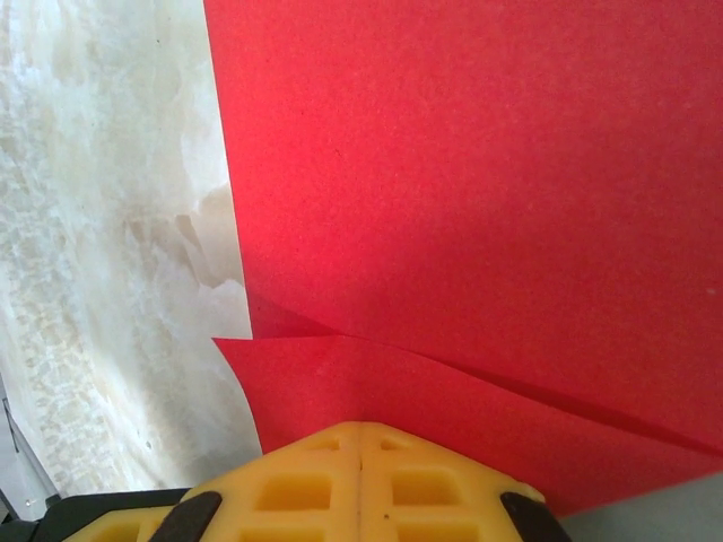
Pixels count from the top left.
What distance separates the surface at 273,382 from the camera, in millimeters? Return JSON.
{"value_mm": 109}

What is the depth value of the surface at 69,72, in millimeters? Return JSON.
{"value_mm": 160}

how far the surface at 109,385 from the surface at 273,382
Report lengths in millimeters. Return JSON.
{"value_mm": 146}

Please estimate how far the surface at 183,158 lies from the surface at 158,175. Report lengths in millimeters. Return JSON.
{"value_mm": 17}

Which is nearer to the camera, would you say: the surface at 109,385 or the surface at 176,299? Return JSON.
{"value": "surface at 176,299"}

